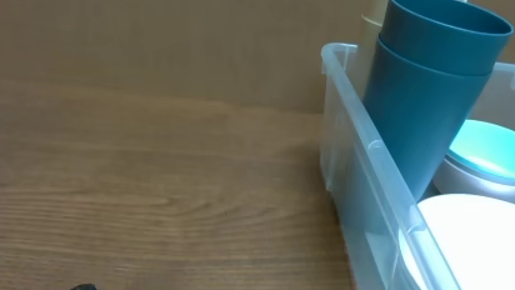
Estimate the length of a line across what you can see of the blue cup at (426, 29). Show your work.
True size ≈ 8.0 cm
Opposite edges: (385, 19), (501, 49)
Size in the image = sqrt((501 - 385)^2 + (49 - 19)^2) = 120 px
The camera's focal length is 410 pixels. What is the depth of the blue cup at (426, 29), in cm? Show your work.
Depth = focal length * true size / size in the image = 410 * 8.0 / 120 = 27.3 cm
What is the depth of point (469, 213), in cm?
38.1
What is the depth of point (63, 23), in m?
0.542
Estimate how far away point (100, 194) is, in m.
0.382
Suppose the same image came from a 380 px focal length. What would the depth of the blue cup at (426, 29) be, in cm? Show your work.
Depth = focal length * true size / size in the image = 380 * 8.0 / 120 = 25.3 cm
